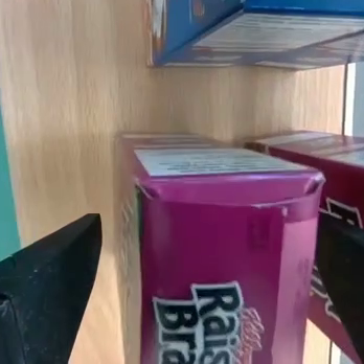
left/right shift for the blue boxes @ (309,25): 2.0 cm right
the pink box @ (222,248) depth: 7.4 cm
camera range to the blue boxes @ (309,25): 8.2 cm
